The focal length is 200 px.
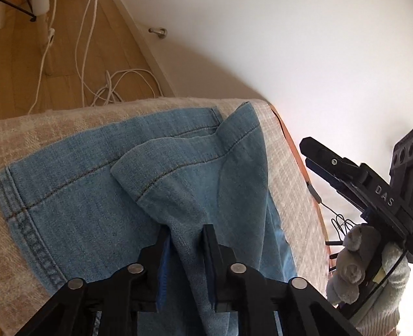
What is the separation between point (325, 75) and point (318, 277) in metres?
0.509

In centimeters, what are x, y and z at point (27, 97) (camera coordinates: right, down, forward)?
(-47.3, -20.2, 34.4)

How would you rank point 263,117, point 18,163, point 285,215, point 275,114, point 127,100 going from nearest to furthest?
point 18,163 < point 285,215 < point 263,117 < point 275,114 < point 127,100

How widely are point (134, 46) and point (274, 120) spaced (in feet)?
2.237

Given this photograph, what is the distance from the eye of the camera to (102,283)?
0.061 metres

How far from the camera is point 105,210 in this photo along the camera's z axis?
109 mm

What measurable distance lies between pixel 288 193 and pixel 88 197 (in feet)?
1.030

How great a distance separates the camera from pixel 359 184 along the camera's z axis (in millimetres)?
125

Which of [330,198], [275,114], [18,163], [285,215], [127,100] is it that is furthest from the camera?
[127,100]

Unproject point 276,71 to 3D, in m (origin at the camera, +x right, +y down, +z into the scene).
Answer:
(0.209, -0.281, 0.508)

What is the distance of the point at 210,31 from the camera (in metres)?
0.565

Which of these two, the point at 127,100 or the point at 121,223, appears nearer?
the point at 121,223

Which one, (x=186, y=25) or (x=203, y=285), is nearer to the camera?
(x=203, y=285)

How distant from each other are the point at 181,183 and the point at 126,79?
64.3 cm

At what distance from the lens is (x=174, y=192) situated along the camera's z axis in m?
0.129

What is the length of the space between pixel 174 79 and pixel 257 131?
599mm

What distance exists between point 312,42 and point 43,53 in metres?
0.809

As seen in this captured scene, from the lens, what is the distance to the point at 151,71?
0.731 m

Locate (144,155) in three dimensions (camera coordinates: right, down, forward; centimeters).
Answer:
(-4.3, -0.9, 13.3)

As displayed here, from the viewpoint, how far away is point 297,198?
36.3 cm

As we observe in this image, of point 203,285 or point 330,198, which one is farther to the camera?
point 330,198

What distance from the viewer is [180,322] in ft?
0.335

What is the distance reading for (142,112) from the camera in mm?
164
